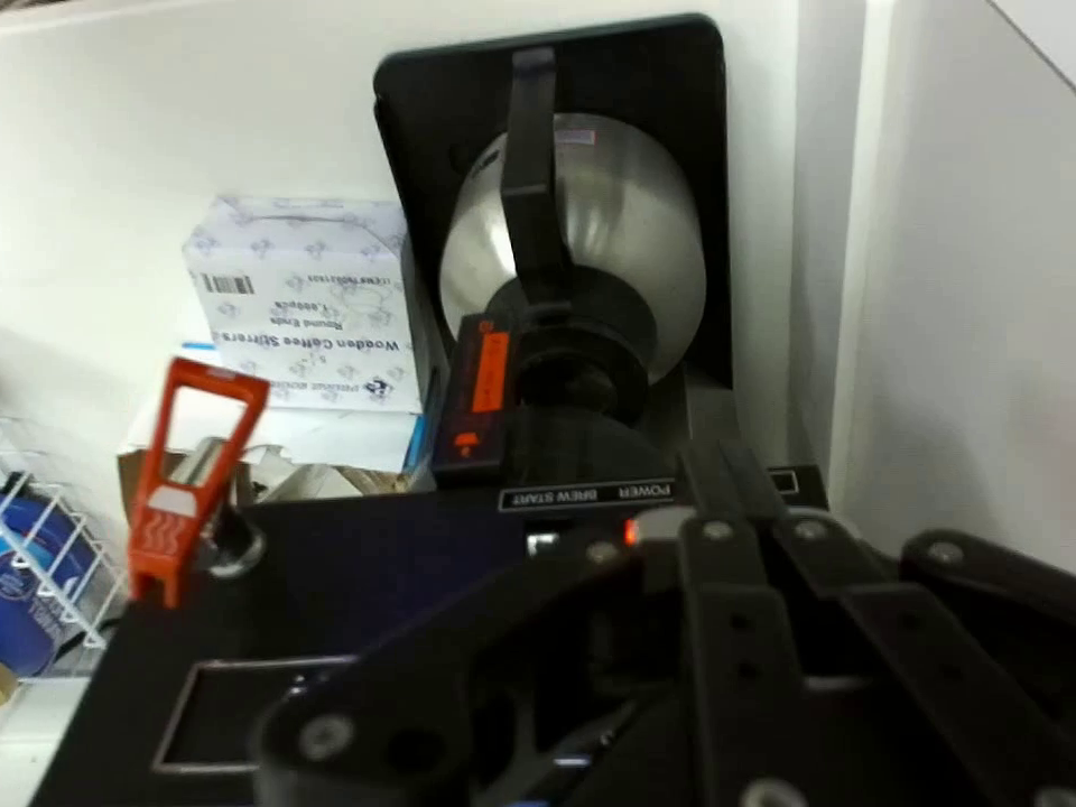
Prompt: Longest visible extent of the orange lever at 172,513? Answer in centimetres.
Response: I make the orange lever at 172,513 about 6.0cm.

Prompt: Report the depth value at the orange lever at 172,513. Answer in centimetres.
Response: 21.6cm, roughly.

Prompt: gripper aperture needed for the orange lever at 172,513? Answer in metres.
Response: That'd be about 0.021m.

